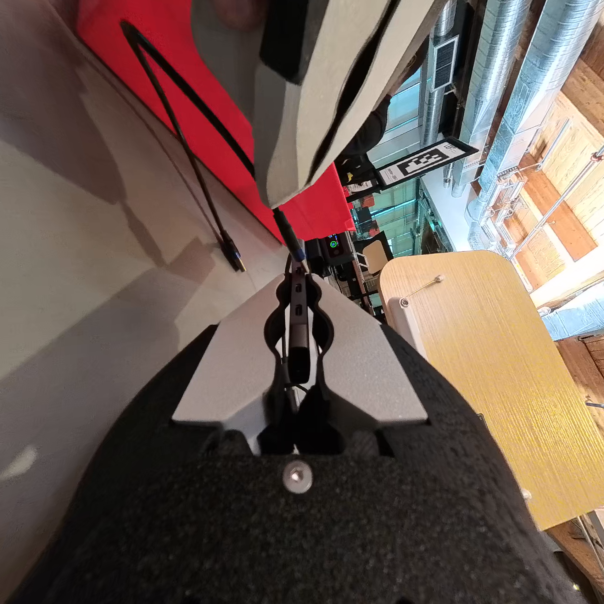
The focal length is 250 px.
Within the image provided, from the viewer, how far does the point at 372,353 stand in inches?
3.25

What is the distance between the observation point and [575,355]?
154.11 inches

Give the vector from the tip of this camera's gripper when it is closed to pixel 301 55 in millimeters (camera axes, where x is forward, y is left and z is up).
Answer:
(-89, -1, 46)

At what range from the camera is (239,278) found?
221 millimetres

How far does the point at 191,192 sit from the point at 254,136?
0.123 meters

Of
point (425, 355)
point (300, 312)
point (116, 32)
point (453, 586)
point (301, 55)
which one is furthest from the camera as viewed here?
point (425, 355)

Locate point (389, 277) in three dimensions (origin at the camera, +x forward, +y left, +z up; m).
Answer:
(0.358, -0.123, 0.034)

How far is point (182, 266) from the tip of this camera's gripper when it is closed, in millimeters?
74

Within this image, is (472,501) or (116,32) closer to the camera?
(472,501)

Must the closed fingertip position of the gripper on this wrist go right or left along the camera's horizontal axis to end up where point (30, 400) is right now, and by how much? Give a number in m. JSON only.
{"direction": "left", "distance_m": 0.081}

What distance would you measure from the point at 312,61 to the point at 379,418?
94 millimetres

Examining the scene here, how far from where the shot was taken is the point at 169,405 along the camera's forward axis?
0.067m

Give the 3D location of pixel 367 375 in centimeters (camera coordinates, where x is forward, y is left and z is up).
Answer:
(7.5, -1.9, -2.2)

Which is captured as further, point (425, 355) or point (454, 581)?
point (425, 355)

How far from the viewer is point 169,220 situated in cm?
15.8

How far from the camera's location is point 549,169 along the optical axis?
3.558m

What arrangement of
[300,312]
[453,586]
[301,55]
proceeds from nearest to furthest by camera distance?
1. [453,586]
2. [301,55]
3. [300,312]

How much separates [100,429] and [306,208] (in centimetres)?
26.3

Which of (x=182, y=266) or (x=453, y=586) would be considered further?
(x=182, y=266)

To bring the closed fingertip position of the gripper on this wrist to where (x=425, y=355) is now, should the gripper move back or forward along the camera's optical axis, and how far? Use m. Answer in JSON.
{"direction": "forward", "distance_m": 0.146}

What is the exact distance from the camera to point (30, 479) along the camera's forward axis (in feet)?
0.237

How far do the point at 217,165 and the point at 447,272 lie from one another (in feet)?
1.105

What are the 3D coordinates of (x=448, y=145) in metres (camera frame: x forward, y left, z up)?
(0.955, -0.551, 0.591)

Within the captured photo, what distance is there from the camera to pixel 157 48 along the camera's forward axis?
141 millimetres

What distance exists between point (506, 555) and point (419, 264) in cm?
37.5

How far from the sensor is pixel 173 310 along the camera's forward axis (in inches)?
5.50

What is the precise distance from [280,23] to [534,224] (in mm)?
5761
